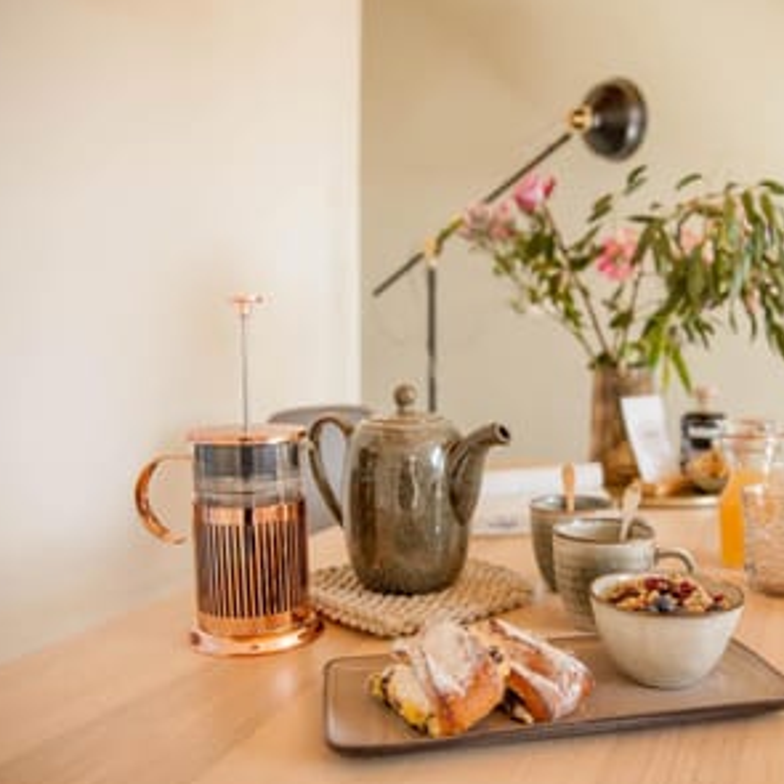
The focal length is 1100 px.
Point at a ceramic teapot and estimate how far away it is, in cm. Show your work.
Position in the image: (405, 495)
Edges: (402, 591), (410, 386)
Size in the image = sqrt((410 - 402)**2 + (591 - 386)**2) = 205 px
Physical size ~ 19.1 cm
Depth = focal length * physical size / size in the image = 1100 * 19.1 / 205 = 102.5 cm
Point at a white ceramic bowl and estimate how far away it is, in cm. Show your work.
Position in the image: (665, 633)
Edges: (599, 631), (729, 636)
Size in the image = sqrt((729 - 599)**2 + (636 - 631)**2) = 130 px
Physical size ~ 9.8 cm
Depth = focal length * physical size / size in the image = 1100 * 9.8 / 130 = 82.9 cm
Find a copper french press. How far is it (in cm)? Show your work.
Position in the image: (245, 532)
Edges: (235, 298), (256, 652)
Size in the image = sqrt((256 - 235)**2 + (652 - 298)**2) = 355 px
Physical size ~ 29.9 cm
Depth = focal length * physical size / size in the image = 1100 * 29.9 / 355 = 92.6 cm
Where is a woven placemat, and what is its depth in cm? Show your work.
Position in the image: (418, 607)
Edges: (317, 604), (532, 593)
Size in the image = sqrt((532 - 317)**2 + (604 - 593)**2) = 215 px
Physical size ~ 20.1 cm
Depth = focal length * physical size / size in the image = 1100 * 20.1 / 215 = 102.8 cm
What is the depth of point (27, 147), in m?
1.445
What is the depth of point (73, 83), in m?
1.518
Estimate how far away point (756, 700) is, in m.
0.804
